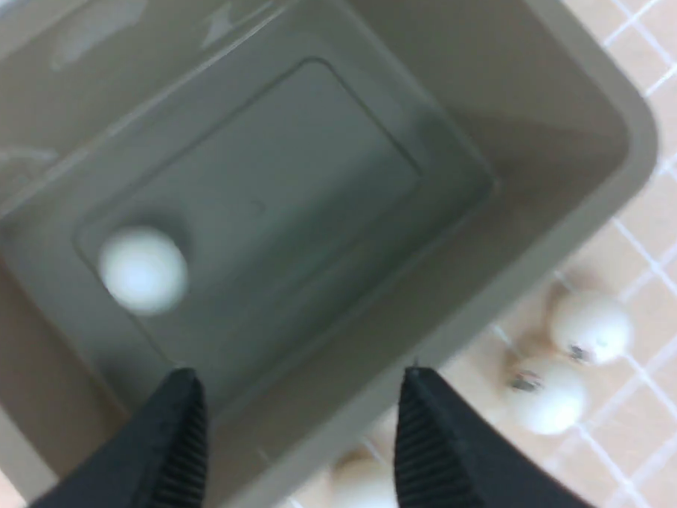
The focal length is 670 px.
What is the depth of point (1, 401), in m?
0.245
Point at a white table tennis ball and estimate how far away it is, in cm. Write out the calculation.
Location: (142, 264)
Endpoints: (111, 294), (175, 246)
Apparent span = sqrt((175 - 111)^2 + (294 - 246)^2) = 80 px
Real span ≈ 3.9 cm
Depth = focal length * real span / apparent span = 670 * 3.9 / 80 = 32.7 cm
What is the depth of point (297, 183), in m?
0.367
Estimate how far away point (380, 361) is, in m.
0.283
